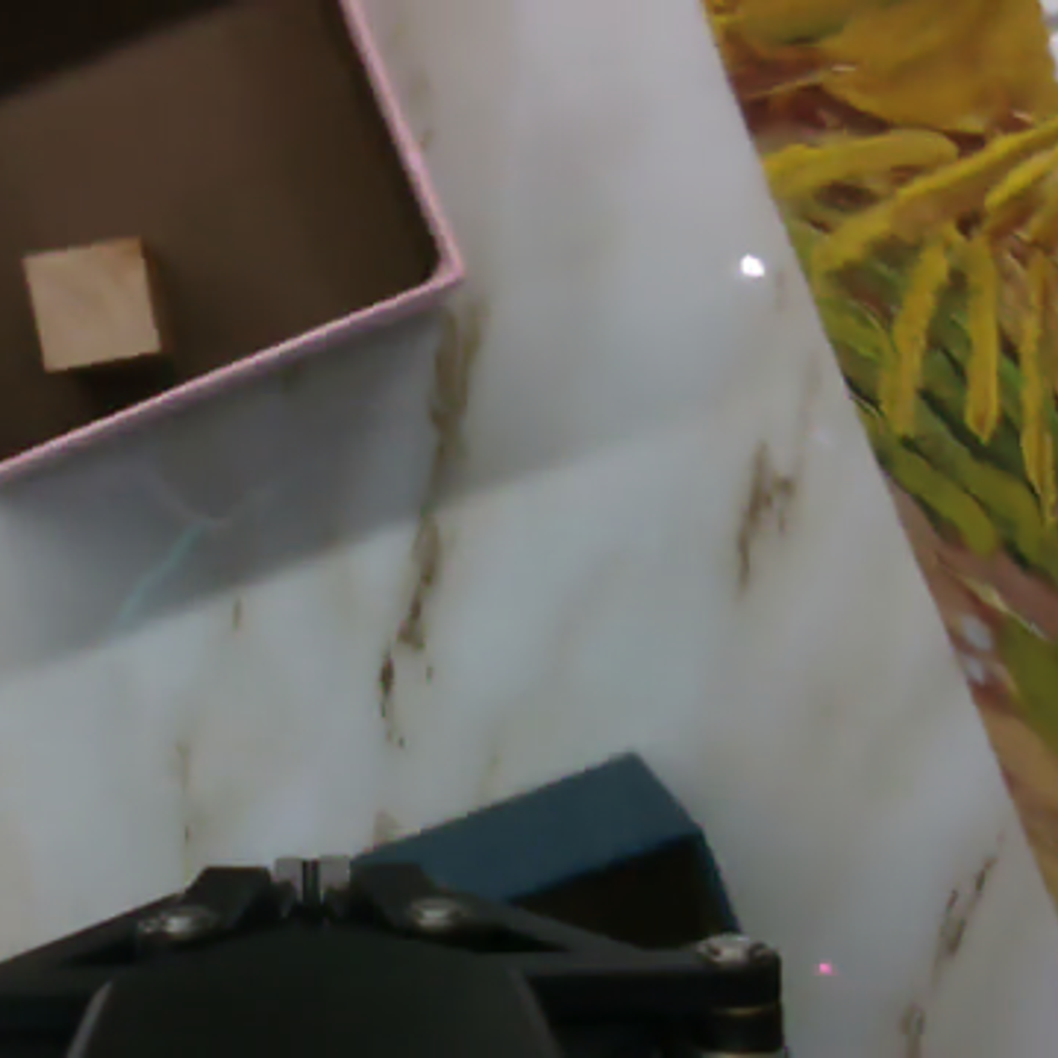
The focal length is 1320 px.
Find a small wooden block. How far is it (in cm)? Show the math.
Position in the image: (86, 280)
Edges: (36, 316), (158, 294)
Apparent size = √((158 − 36)² + (316 − 294)²) = 124 px
True size ≈ 3.2 cm
Depth = focal length × true size ÷ apparent size = 1320 × 3.2 ÷ 124 = 34.1 cm
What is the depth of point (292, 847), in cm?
38.7
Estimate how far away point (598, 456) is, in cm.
37.7
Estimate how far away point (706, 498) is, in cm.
37.8
